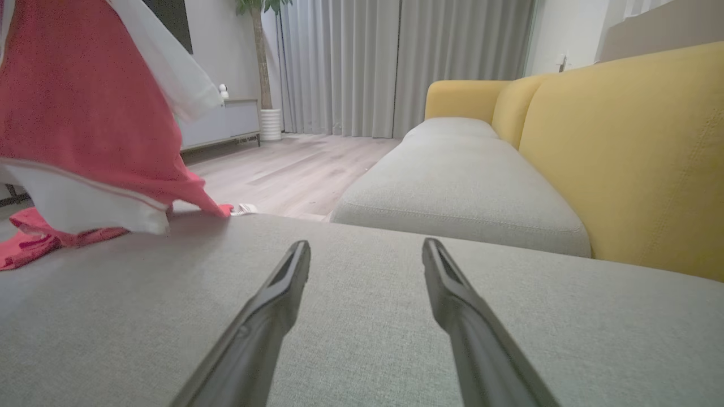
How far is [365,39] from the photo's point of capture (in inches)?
133.26

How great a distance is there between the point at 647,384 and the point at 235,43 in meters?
3.832

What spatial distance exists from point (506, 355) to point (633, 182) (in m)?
0.624

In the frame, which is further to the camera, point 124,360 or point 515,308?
point 515,308

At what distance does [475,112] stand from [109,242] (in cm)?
277.7

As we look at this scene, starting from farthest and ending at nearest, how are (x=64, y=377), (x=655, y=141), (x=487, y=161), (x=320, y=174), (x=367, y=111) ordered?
(x=367, y=111), (x=320, y=174), (x=487, y=161), (x=655, y=141), (x=64, y=377)

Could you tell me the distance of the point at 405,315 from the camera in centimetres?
25.1

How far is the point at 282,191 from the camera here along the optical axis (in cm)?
173.4

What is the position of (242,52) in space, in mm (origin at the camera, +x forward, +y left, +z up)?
(3087, 1350, 1952)

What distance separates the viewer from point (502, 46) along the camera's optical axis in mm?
3043

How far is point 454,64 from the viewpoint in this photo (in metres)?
3.245

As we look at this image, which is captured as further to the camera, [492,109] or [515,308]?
[492,109]

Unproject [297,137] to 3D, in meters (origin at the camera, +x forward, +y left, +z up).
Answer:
(3.775, 0.877, 1.203)

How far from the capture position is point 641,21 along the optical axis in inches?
39.54

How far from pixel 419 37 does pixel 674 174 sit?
3533mm

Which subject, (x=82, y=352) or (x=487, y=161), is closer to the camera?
(x=82, y=352)

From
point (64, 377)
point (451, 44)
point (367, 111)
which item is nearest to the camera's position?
point (64, 377)

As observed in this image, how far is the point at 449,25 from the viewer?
309.4 centimetres

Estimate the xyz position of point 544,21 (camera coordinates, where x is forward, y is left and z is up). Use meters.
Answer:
(2.383, -1.618, 1.815)

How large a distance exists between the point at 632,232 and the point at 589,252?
0.087 meters

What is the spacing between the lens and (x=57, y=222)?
1.117ft

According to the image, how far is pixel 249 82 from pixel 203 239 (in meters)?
3.524

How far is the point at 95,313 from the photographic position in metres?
0.256
